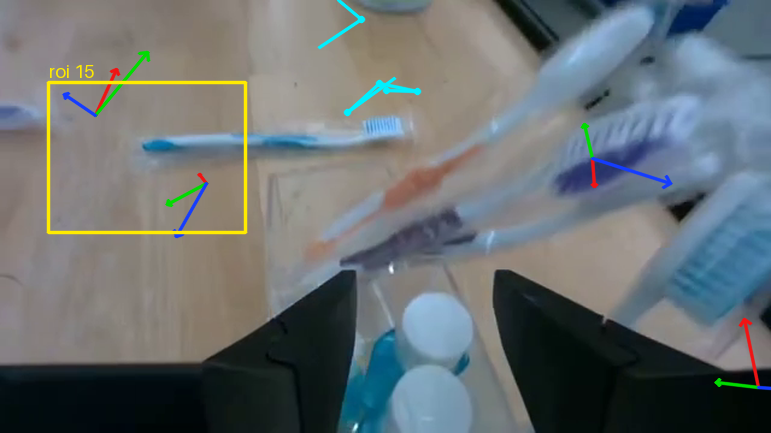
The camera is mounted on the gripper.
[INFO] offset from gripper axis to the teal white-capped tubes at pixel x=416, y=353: 0.2 cm to the left and 2.4 cm down
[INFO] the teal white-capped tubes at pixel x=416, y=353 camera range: 11.7 cm
